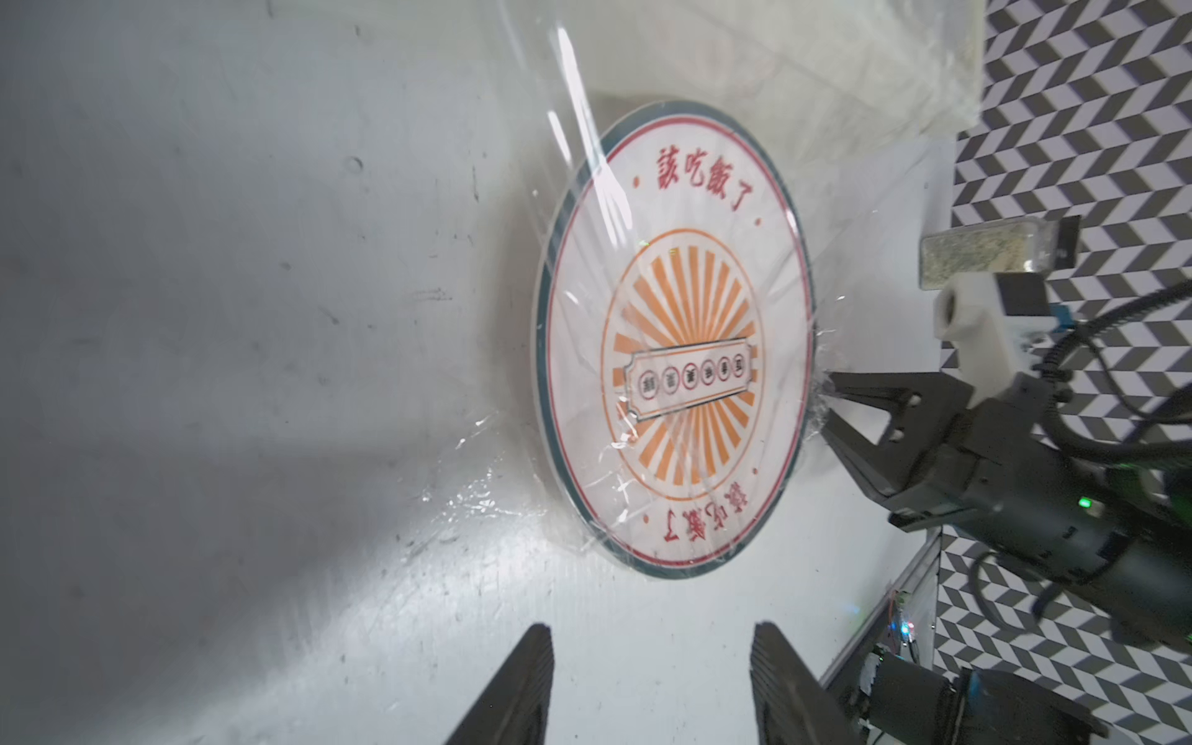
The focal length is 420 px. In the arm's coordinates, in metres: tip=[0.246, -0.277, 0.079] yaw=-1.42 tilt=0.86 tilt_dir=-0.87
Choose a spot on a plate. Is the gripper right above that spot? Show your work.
Plate: at (677, 336)
Spot straight below the gripper: (485, 539)
Error right in the picture ≈ 0.091 m
Error up in the picture ≈ 0.063 m
Picture right, in the arm's axes = (cos(yaw), sin(yaw)) = (cos(-1.42), sin(-1.42)) = (0.150, -0.989)
Picture up, in the arm's axes = (-sin(yaw), cos(yaw)) = (0.989, 0.150)
Move = error right · picture right + error up · picture up = 0.091 · (0.150, -0.989) + 0.063 · (0.989, 0.150) = (0.076, -0.081) m
Goal = tip + move = (0.246, -0.277) + (0.076, -0.081) = (0.322, -0.358) m
Distance to move = √(0.076² + (-0.081)²) = 0.111 m
Lined up (within 0.02 m)? 0.111 ≥ 0.02, so no
